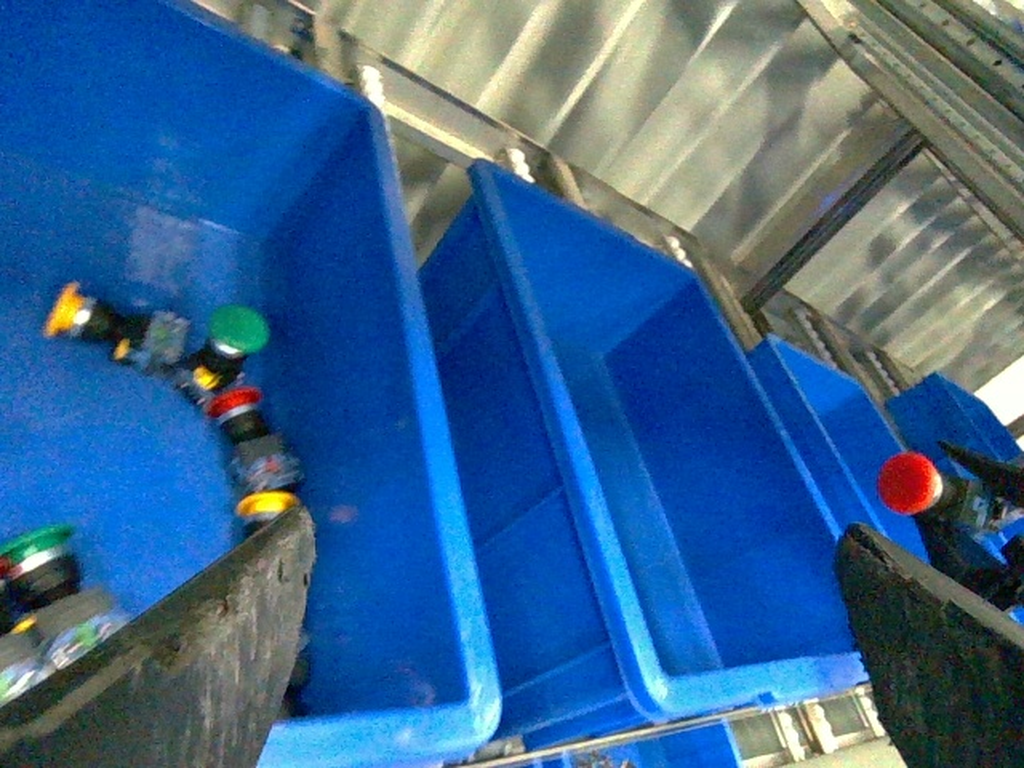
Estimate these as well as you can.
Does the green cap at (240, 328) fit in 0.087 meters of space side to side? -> Yes.
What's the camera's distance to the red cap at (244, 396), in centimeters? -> 43.0 centimeters.
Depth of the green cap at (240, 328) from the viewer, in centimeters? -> 42.6 centimeters.
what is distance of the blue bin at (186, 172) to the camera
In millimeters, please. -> 493 millimeters.
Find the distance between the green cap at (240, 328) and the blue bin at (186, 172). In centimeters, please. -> 16.2 centimeters.
